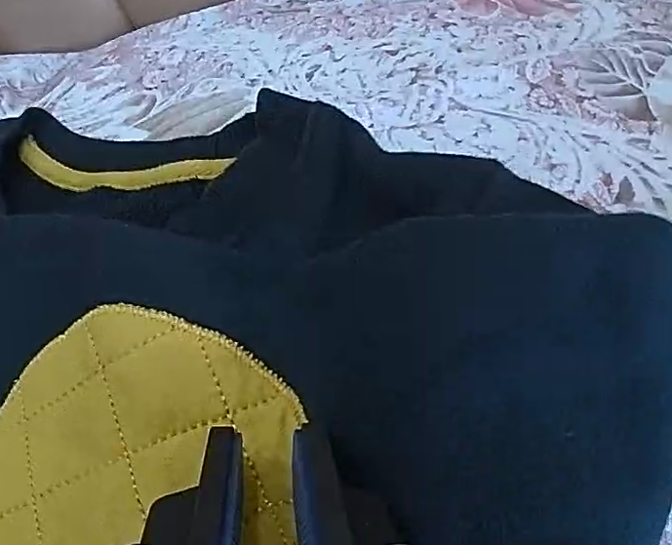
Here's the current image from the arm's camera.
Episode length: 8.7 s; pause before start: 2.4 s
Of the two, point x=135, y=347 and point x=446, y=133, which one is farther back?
Point x=446, y=133
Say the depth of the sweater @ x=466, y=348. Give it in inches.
About 4.2 inches
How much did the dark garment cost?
The photo can't tell us what the garment cost.
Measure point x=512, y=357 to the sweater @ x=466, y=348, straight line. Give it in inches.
About 0.3 inches
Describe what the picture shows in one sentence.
A dark garment with a quilted yellow patch and a yellow strip inside its neckline lies on a pink and white floral cover, with dark gripper jaws over the patch.
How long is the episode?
The episode is 8.7 s long.
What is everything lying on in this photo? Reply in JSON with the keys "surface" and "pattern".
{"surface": "fabric cover", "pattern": "pink and white floral"}
